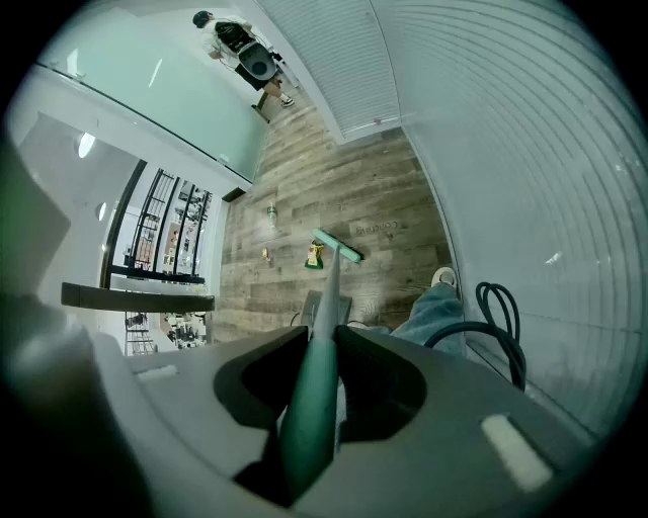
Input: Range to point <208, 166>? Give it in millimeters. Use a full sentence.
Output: In this image, the depth of point <208, 166> is roughly 958 millimeters.
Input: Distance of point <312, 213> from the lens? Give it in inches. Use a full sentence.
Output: Point <312, 213> sits 36.1 inches from the camera.
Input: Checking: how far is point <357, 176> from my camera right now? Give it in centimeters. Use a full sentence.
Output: Point <357, 176> sits 83.1 centimeters from the camera.
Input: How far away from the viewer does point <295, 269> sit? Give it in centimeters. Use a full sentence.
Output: Measured from the camera, point <295, 269> is 89.5 centimeters away.
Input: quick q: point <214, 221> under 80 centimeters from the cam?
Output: No.
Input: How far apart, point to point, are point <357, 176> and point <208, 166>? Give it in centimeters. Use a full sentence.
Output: A string stretched from point <357, 176> to point <208, 166> would measure 117.0 centimeters.
